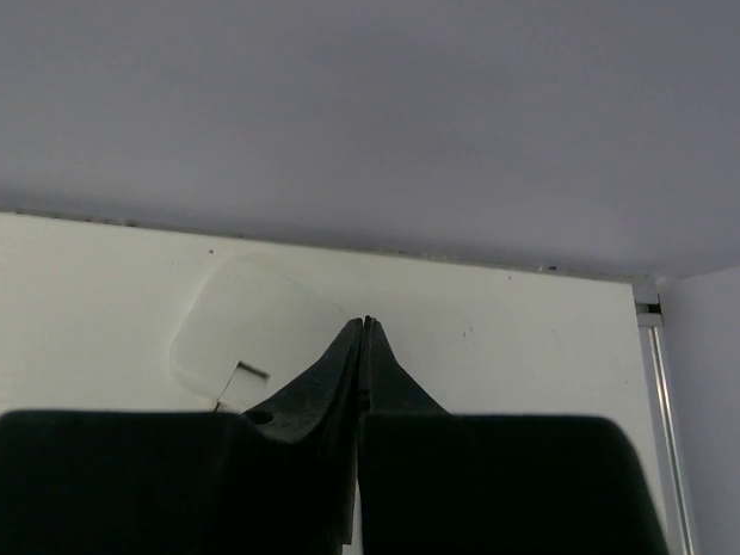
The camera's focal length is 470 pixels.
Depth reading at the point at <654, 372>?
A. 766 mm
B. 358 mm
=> B. 358 mm
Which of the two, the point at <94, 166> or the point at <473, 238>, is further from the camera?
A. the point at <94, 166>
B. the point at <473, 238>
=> B. the point at <473, 238>
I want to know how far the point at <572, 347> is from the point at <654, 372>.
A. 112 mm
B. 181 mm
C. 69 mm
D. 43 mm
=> A. 112 mm
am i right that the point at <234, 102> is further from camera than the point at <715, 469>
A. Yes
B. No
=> B. No
